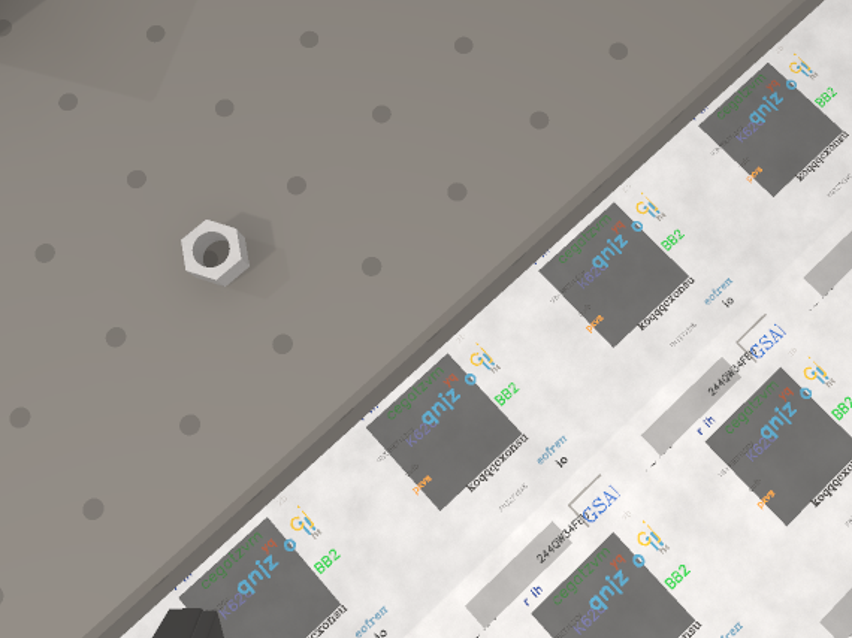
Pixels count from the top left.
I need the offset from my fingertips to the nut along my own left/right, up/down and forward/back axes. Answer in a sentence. Expressed in the hand's own frame, the displacement to the nut is 7.1 centimetres to the left, 1.7 centimetres up and 9.6 centimetres forward.
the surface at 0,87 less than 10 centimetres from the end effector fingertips no
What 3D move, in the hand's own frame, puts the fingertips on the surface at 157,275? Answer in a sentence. Using the gripper's own axes, the move from the fingertips to the surface at 157,275 is 8.3 centimetres to the left, 0.9 centimetres up and 9.4 centimetres forward.
